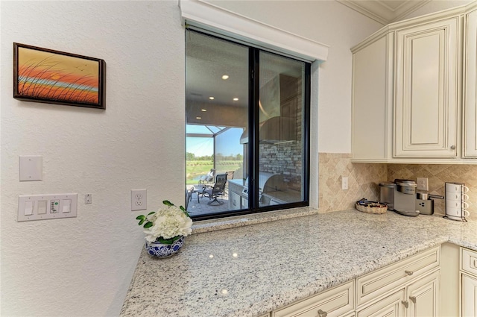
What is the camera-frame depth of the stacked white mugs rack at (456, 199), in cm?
147.1
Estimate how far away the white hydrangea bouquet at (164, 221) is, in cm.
91.0
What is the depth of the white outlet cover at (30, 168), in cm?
89.6
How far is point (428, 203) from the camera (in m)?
1.619
